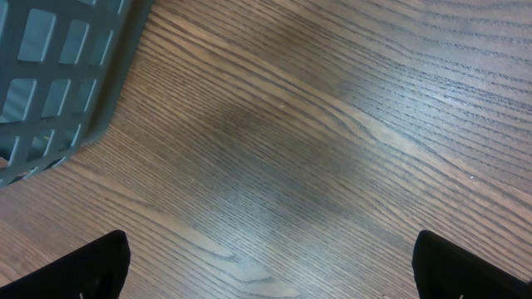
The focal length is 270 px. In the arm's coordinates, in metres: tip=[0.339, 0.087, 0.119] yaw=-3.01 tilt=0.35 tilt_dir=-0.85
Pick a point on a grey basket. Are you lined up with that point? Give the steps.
Grey basket: pixel (45, 48)
Going straight down, the gripper lands at: (297, 166)
Error right in the image ≈ -0.124 m
Error up in the image ≈ 0.077 m
Image right, in the arm's axes = (cos(yaw), sin(yaw)) = (cos(-3.01), sin(-3.01)) = (-0.991, -0.131)
Image up, in the arm's axes = (-sin(yaw), cos(yaw)) = (0.131, -0.991)
Move = error right × image right + error up × image up = -0.124 × (-0.991, -0.131) + 0.077 × (0.131, -0.991) = (0.133, -0.060) m
Target = tip + move = (0.339, 0.087) + (0.133, -0.060) = (0.472, 0.027) m
Distance to move = √(0.133² + (-0.060)²) = 0.146 m
Lined up (within 0.02 m)? 0.146 ≥ 0.02, so no
